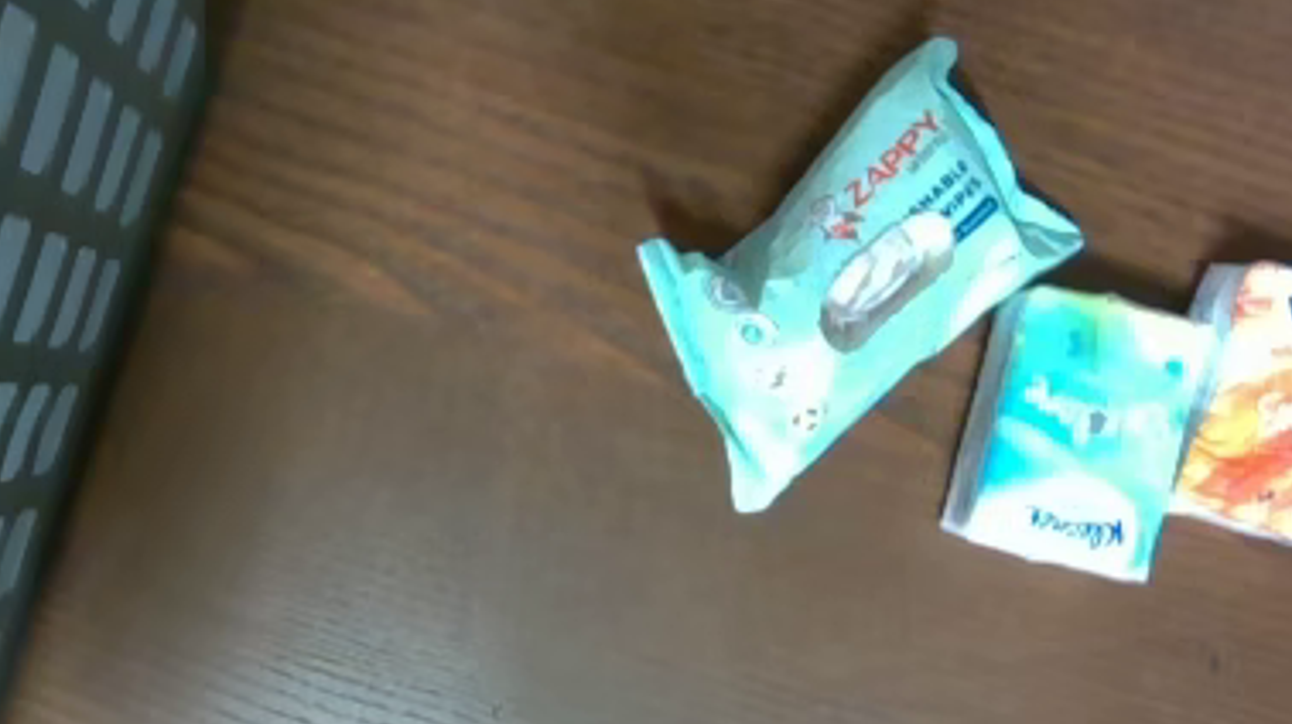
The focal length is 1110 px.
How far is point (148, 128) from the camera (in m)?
0.288
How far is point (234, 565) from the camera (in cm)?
35.2
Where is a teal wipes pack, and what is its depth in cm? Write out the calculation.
Location: (907, 237)
Edges: (691, 385), (1008, 159)
Apparent size = √((1008 - 691)² + (385 - 159)²) = 389 px
True size ≈ 10.3 cm
Distance from the camera = focal length · true size / apparent size = 1110 · 10.3 / 389 = 29.4 cm
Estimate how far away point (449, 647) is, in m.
0.348
